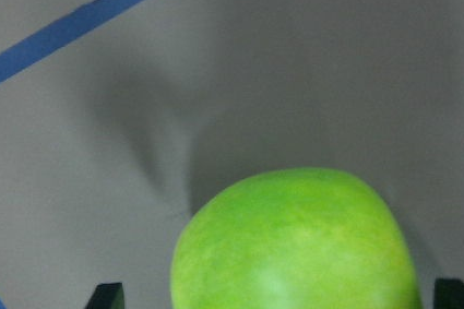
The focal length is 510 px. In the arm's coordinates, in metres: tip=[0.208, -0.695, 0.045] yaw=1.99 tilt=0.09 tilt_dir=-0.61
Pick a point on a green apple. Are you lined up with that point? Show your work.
Green apple: pixel (293, 272)
Spot straight below the gripper: (275, 291)
Offset right in the image ≈ 0.005 m
Offset up in the image ≈ 0.012 m
Image right, in the arm's axes = (cos(yaw), sin(yaw)) = (cos(1.99), sin(1.99)) = (-0.407, 0.913)
Image up, in the arm's axes = (-sin(yaw), cos(yaw)) = (-0.913, -0.407)
Move = offset right * image right + offset up * image up = 0.005 * (-0.407, 0.913) + 0.012 * (-0.913, -0.407) = (-0.013, 0.000) m
Target = tip + move = (0.208, -0.695) + (-0.013, 0.000) = (0.195, -0.695) m
Distance to move = sqrt((-0.013)^2 + 0.000^2) = 0.013 m
Lined up (within 0.02 m)? 0.013 < 0.02, so yes
